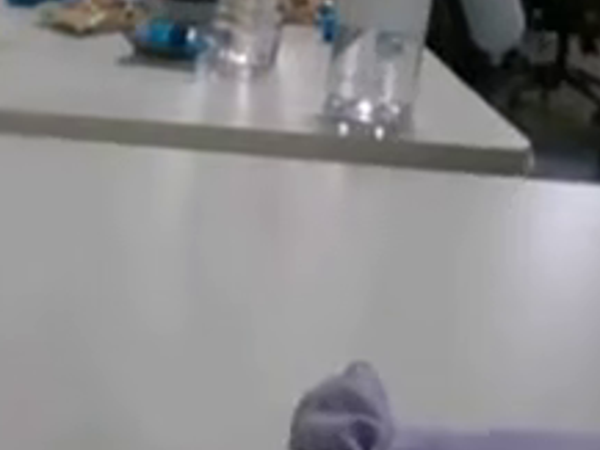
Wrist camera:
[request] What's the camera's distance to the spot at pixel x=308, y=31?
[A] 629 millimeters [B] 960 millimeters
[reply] [B]
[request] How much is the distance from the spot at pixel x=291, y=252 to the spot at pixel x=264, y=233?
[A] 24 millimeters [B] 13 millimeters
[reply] [A]
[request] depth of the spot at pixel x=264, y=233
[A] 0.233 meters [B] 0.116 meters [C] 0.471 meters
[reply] [C]
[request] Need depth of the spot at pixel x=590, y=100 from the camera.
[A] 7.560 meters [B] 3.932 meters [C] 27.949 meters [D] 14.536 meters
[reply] [B]
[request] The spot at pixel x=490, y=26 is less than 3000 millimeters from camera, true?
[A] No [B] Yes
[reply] [B]
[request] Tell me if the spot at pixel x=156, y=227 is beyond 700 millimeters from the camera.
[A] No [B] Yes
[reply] [A]
